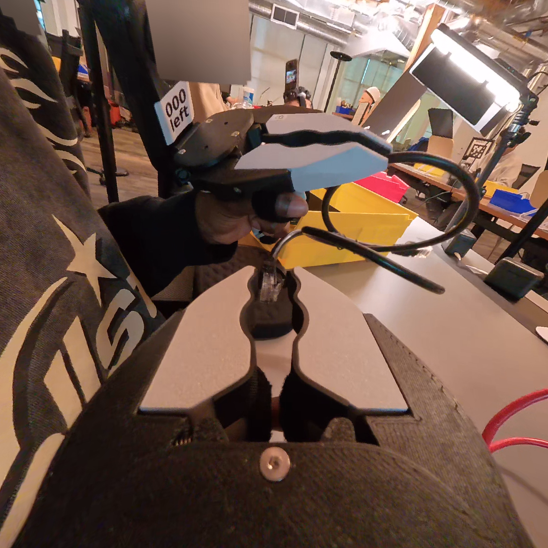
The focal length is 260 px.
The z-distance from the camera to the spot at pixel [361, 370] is 7.2cm.
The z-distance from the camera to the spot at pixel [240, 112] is 20.9cm.
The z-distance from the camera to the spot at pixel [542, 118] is 416.5cm.
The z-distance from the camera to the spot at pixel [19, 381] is 11.6cm.
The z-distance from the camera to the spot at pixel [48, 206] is 16.0cm.
